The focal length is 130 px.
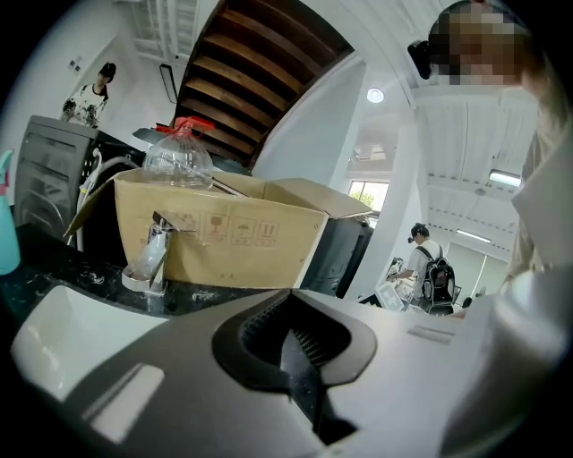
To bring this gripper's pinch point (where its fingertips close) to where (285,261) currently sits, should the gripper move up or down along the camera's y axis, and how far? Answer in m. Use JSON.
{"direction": "down", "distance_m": 0.049}

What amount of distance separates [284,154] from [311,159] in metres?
0.504

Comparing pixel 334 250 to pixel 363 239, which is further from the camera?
pixel 363 239

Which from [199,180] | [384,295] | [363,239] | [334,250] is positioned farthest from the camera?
[363,239]

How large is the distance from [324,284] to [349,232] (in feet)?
1.509

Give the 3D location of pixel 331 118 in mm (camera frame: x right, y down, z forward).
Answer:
(331, -819, 828)

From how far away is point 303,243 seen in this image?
0.386m

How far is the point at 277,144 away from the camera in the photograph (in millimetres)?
1508

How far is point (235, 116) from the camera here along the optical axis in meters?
1.327

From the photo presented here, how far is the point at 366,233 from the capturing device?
134.9cm

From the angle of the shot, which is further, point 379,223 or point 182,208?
point 379,223

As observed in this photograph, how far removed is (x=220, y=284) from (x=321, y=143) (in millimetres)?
1001

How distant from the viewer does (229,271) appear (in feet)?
1.063

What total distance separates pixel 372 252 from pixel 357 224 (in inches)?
13.80

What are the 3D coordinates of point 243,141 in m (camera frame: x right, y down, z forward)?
(-0.609, -1.190, 1.650)

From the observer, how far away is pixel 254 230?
0.306 metres

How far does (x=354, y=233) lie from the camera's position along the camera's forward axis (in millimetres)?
1102

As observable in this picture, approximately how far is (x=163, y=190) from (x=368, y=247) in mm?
1459

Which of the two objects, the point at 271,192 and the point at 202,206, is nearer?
the point at 202,206

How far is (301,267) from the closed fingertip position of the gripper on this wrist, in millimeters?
335

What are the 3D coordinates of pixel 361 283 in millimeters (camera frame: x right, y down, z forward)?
(713, 547, 1161)

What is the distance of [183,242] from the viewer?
0.820 ft

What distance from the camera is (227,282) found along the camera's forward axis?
0.334 m

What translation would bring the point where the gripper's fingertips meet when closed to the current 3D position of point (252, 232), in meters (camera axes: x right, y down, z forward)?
(-0.089, -0.041, 0.197)

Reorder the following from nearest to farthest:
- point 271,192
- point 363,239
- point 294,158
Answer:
point 271,192 < point 294,158 < point 363,239

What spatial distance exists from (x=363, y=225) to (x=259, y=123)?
5.432ft

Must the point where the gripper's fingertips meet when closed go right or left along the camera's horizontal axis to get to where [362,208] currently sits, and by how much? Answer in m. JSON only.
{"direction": "right", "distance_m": 0.280}
